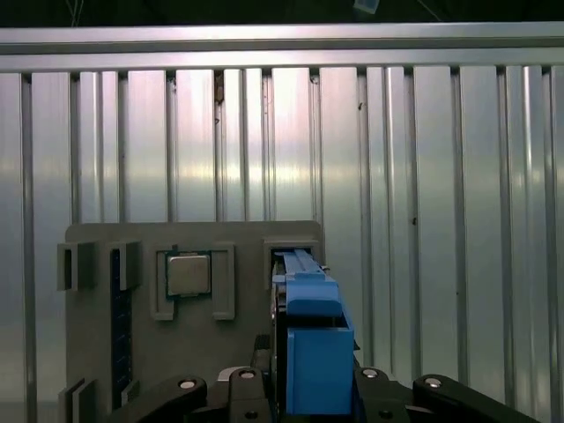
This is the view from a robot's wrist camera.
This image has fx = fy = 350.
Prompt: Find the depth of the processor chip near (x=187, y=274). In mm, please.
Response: Roughly 270 millimeters.

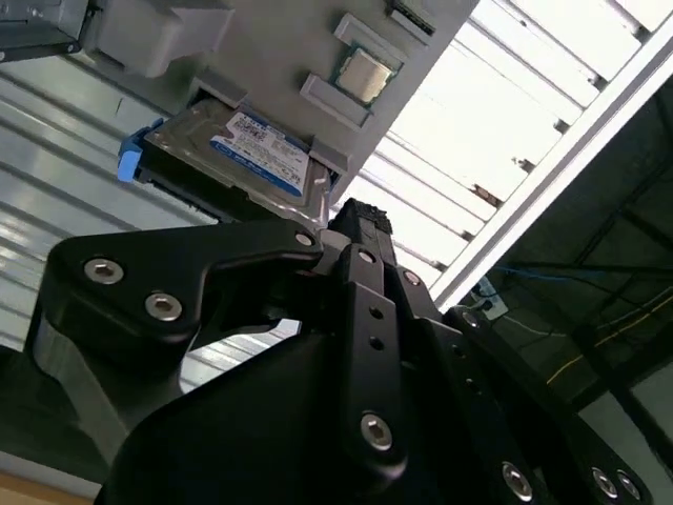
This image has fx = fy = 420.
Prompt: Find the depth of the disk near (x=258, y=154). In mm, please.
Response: Roughly 256 millimeters.

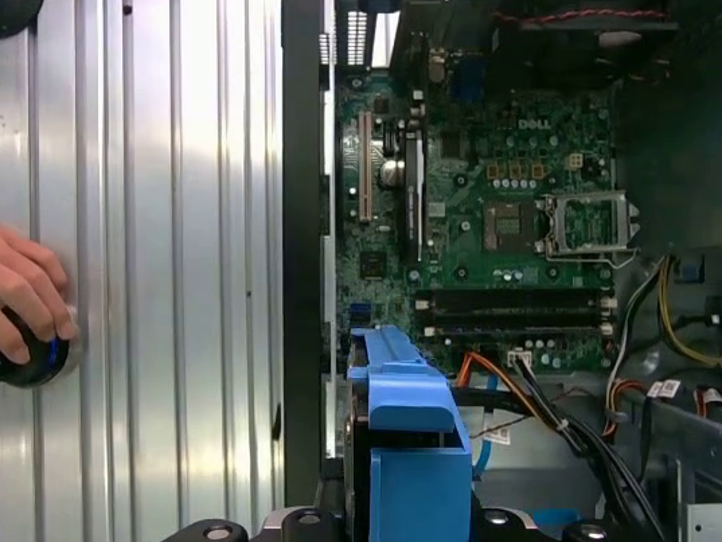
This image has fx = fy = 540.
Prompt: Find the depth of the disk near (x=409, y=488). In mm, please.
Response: Roughly 109 millimeters.

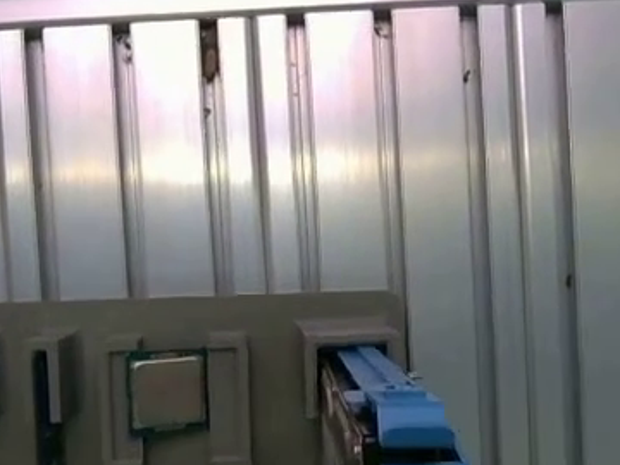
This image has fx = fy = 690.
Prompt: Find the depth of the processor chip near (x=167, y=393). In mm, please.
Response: Roughly 292 millimeters.

